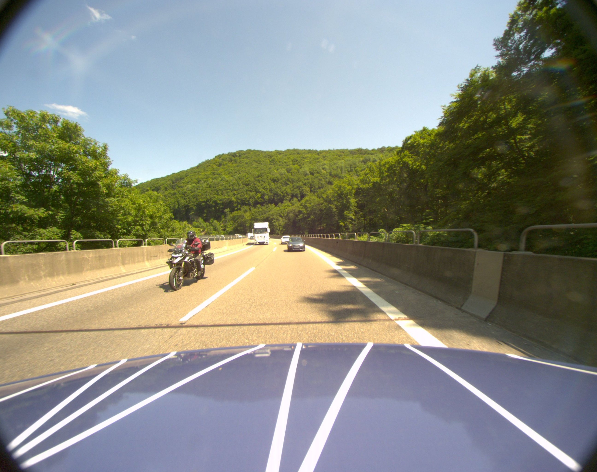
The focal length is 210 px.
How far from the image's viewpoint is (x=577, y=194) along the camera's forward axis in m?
11.8

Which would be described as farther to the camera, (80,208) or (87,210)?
(87,210)

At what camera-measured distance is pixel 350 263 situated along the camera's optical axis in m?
11.0

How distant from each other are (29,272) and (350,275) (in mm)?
10112

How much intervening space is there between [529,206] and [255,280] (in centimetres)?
1860

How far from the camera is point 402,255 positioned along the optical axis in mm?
6463

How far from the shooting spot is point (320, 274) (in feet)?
26.8

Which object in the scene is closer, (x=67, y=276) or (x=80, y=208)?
(x=67, y=276)

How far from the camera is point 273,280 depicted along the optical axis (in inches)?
312

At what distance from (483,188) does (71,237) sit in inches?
1260

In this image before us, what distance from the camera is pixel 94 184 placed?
12.1m

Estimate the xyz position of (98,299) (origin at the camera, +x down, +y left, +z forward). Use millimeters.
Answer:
(1745, 5751, 5996)

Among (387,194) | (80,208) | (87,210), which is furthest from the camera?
(387,194)

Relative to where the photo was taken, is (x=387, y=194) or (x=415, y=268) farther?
(x=387, y=194)

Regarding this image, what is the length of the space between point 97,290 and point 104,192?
8258mm

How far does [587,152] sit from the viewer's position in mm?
12917

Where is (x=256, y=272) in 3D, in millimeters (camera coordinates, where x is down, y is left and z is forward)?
(1579, 2017, 9675)

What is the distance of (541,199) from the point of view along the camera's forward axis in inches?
526

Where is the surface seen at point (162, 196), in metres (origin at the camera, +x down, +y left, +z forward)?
(-4.55, 15.08, 23.01)

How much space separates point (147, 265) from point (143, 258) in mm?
482

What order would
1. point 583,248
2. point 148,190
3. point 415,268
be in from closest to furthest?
point 415,268 → point 583,248 → point 148,190

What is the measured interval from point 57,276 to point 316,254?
12788 millimetres

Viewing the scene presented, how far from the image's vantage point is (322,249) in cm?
1970
